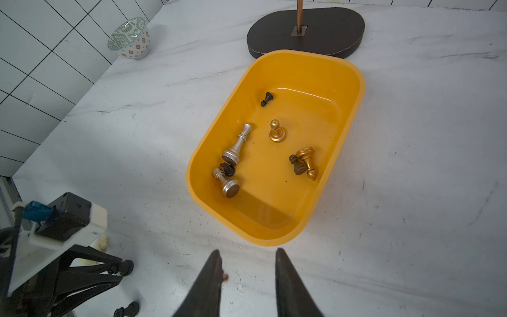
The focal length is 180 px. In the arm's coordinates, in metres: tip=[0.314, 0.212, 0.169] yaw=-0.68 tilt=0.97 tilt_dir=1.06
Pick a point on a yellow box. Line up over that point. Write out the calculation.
Yellow box: at (277, 238)
Going straight down, the gripper lands at: (276, 259)
Offset right in the image ≈ 0.009 m
Offset up in the image ≈ 0.018 m
Image right, in the arm's axes = (cos(yaw), sin(yaw)) = (cos(-0.68), sin(-0.68)) = (0.778, -0.629)
Image up, in the arm's axes = (-sin(yaw), cos(yaw)) = (0.629, 0.778)
Move = offset right · image right + offset up · image up = 0.009 · (0.778, -0.629) + 0.018 · (0.629, 0.778) = (0.018, 0.008) m
Goal = tip + move = (0.314, 0.212) + (0.018, 0.008) = (0.332, 0.220) m
Distance to move = √(0.018² + 0.008²) = 0.01970 m
Lined up to begin with (within 0.02 m)? 0.01970 < 0.02, so yes
